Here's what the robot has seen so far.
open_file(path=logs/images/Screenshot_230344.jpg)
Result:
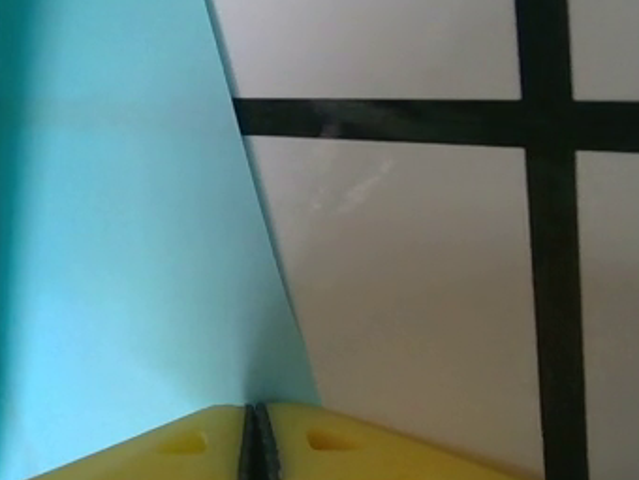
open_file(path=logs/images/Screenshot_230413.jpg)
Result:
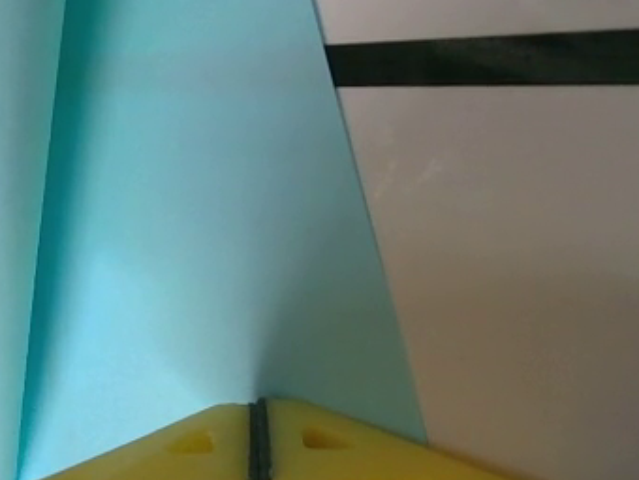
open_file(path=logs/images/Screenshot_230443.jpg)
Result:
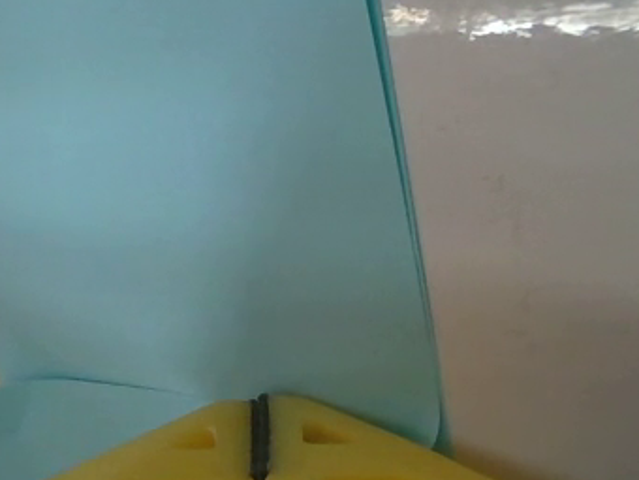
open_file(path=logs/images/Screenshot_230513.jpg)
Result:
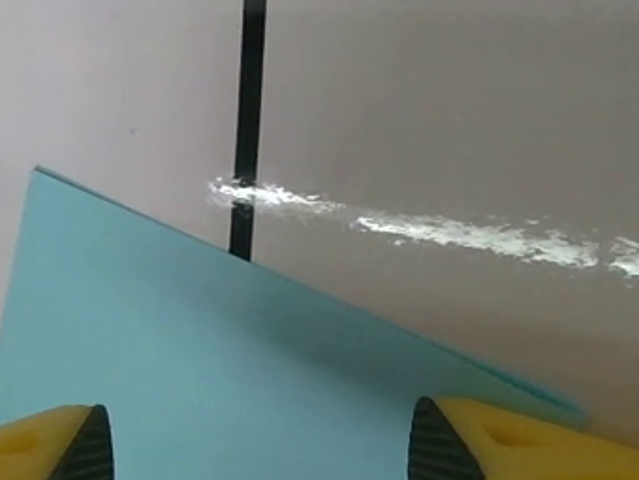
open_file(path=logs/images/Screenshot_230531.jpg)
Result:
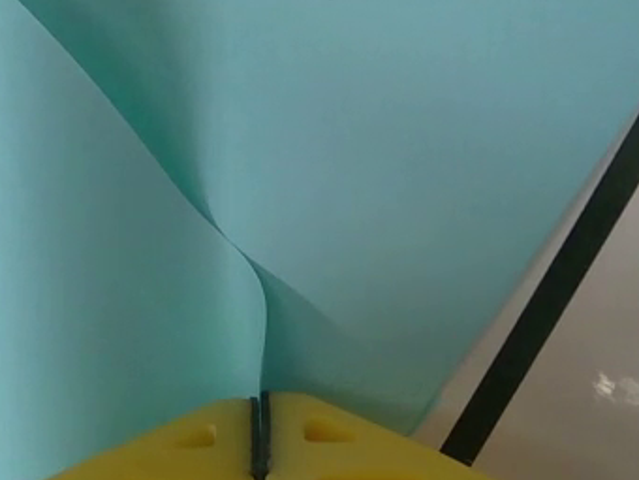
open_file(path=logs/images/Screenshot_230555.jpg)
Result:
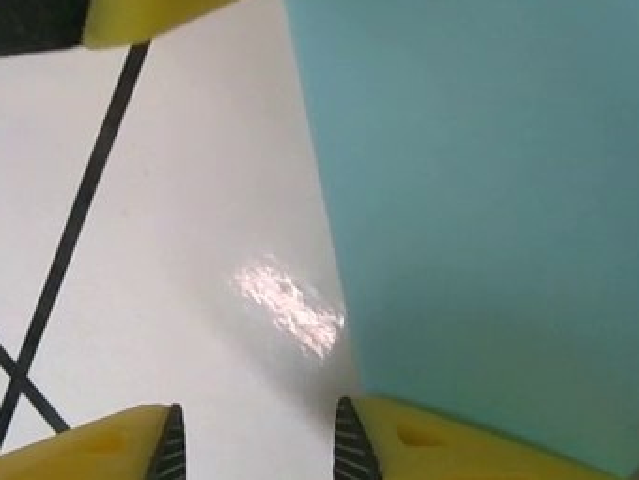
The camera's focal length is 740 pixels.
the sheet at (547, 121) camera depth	8.5 cm
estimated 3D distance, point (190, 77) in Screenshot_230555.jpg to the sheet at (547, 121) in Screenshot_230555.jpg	5.3 cm
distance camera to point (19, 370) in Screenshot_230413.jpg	11.6 cm
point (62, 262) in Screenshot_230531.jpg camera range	9.5 cm
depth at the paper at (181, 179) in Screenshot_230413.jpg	8.6 cm
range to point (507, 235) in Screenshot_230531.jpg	9.3 cm
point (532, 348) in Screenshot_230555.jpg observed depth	9.0 cm
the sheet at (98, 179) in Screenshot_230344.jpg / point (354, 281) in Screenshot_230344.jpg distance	3.8 cm
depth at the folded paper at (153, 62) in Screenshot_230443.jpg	8.9 cm
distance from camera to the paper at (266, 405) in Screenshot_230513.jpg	11.0 cm
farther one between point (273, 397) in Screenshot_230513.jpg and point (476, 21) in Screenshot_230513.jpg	point (273, 397) in Screenshot_230513.jpg
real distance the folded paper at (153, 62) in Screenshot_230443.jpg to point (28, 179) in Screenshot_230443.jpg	3.8 cm
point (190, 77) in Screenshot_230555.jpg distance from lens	11.1 cm
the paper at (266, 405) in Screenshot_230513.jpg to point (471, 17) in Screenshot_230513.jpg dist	6.0 cm
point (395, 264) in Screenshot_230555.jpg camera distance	9.8 cm
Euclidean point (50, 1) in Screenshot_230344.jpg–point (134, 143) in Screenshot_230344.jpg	2.0 cm
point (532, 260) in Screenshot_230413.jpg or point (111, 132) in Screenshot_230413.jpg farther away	point (111, 132) in Screenshot_230413.jpg
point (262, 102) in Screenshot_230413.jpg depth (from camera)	7.4 cm
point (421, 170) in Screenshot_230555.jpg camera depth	9.4 cm
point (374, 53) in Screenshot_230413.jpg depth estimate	6.4 cm
